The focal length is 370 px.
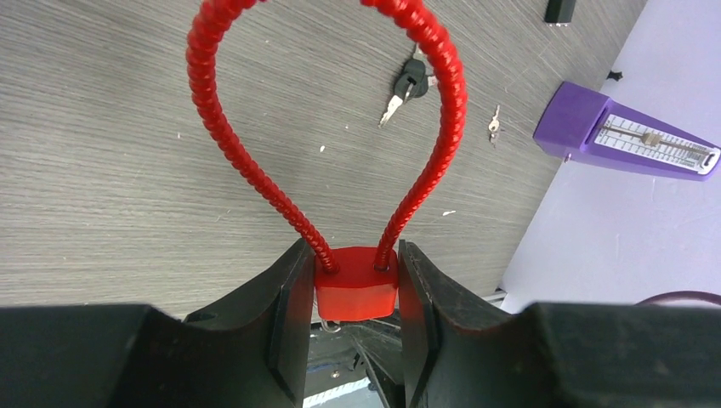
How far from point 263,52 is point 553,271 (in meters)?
0.660

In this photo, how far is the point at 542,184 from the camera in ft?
2.116

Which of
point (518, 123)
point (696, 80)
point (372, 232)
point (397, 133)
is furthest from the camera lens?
point (696, 80)

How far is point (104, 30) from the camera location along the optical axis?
0.192 meters

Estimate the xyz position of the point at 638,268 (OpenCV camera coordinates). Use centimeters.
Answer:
(46.2, 10.6, 60.5)

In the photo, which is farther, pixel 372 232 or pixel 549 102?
pixel 549 102

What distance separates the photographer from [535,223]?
2.337ft

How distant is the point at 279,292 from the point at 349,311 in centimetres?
5.7

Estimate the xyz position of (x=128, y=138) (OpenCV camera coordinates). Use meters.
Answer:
(-0.140, -0.040, 0.220)

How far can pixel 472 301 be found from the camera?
3.30 inches

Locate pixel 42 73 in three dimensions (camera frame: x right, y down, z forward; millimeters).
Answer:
(-162, -67, 184)

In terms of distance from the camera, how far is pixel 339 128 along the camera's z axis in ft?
1.038

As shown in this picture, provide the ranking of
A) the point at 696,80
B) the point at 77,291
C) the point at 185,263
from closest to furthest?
the point at 77,291, the point at 185,263, the point at 696,80

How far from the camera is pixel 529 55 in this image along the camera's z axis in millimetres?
450

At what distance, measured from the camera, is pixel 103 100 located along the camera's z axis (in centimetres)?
20.5

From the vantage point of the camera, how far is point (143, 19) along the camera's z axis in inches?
7.89

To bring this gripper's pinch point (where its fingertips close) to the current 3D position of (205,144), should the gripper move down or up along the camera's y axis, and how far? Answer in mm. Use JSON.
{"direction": "up", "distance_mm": 59}

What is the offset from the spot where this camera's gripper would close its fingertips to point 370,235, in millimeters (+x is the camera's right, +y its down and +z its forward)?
(14, 16, 255)

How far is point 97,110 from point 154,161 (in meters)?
0.043

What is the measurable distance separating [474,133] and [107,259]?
391 mm

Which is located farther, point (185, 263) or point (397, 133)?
point (397, 133)

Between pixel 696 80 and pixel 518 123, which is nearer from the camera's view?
pixel 518 123

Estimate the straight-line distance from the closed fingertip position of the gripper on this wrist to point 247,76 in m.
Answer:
0.163

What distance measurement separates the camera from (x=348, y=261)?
146mm

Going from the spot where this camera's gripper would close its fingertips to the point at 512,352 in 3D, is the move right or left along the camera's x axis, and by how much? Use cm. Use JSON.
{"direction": "right", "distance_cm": 2.1}

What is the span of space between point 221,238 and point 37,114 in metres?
0.137
